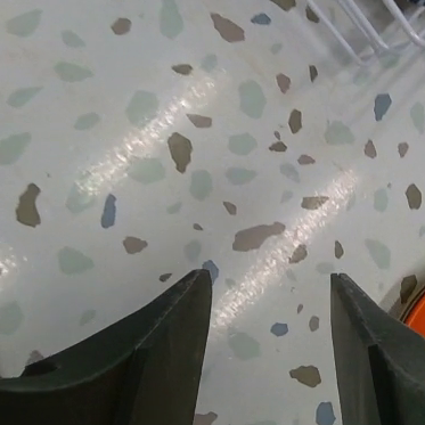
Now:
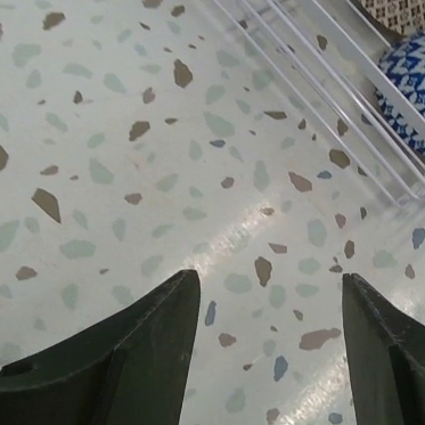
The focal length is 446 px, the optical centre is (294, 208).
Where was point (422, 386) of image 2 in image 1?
on the gripper
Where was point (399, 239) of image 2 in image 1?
[358, 108]
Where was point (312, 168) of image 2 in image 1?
[244, 8]
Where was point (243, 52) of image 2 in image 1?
out of view
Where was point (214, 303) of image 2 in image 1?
[113, 198]
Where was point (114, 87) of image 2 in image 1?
out of view
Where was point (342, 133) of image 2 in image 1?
out of view
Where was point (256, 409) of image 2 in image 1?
hidden
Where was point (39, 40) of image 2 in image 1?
out of view
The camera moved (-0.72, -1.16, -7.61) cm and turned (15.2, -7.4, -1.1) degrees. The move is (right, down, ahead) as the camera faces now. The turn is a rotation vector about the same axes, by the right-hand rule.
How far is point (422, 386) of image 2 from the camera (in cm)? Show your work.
Match in image 1: it moves with the camera, so can't triangulate
Estimated depth ≈ 6.4 cm
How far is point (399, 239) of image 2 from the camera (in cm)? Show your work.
Match in image 1: (358, 108)
Lens distortion: small
With the camera's turn undone = (358, 108) rotated by (-15.2, 7.4, 1.1) degrees = (417, 229)
Parallax in x = 417 − 399 = 18 px
Pixels from centre = 417 − 294 = 123 px
Depth = (focal length × move right − pixels from centre × move ahead) / parallax = (446 × (-0.72) − 123 × (-7.61)) / 18 = (-321.12 − (-936.03)) / 18 = 614.91 / 18 = 34.2 cm
